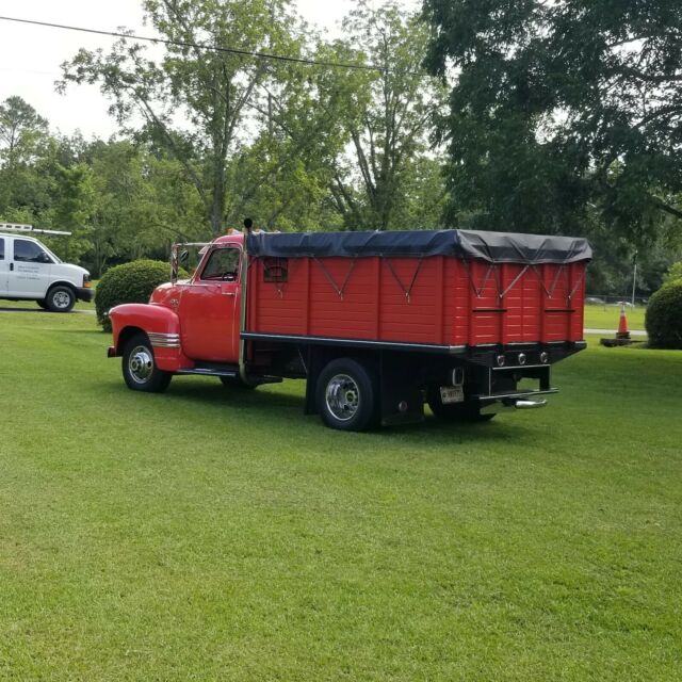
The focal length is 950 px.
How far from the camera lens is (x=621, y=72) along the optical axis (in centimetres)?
1856

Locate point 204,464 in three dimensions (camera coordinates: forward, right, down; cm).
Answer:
(832, -120, 108)

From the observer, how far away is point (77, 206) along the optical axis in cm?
5341

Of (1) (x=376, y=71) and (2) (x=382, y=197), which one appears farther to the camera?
(2) (x=382, y=197)

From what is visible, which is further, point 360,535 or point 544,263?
point 544,263

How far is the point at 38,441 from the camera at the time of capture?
904 centimetres

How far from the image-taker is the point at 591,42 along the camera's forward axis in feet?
59.8

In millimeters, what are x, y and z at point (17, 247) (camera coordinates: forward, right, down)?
(27297, -9308, -2683)

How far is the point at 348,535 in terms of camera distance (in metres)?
6.20

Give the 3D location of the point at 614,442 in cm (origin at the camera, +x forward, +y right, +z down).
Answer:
(1016, 293, 109)

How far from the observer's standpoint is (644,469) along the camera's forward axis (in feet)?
28.7

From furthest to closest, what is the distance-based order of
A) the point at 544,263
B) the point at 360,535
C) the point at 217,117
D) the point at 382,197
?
1. the point at 382,197
2. the point at 217,117
3. the point at 544,263
4. the point at 360,535

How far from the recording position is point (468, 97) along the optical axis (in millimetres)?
20594

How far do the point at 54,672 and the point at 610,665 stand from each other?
2.46 metres

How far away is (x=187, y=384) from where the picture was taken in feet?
47.1

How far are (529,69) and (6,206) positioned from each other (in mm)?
50296

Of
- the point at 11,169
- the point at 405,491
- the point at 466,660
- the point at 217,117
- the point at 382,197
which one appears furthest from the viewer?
the point at 11,169

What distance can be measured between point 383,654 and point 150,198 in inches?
1689

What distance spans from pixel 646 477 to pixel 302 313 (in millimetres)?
4313

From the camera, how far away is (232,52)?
30609 mm

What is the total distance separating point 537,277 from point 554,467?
8.43ft

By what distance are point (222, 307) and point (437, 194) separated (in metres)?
36.6

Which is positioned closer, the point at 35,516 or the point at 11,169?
the point at 35,516
